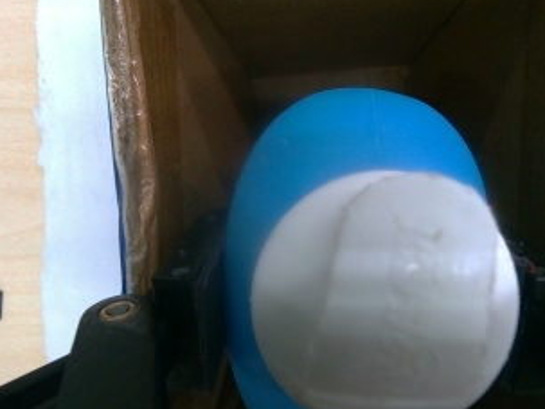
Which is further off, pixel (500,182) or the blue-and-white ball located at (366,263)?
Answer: pixel (500,182)
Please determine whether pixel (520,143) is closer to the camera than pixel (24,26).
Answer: yep
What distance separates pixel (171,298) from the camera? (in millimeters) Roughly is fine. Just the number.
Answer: 69
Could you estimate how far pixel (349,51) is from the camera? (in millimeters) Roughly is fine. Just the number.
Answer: 186
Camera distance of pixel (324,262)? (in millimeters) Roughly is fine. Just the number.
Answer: 60
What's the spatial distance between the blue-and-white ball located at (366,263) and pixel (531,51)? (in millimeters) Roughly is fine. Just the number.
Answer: 79
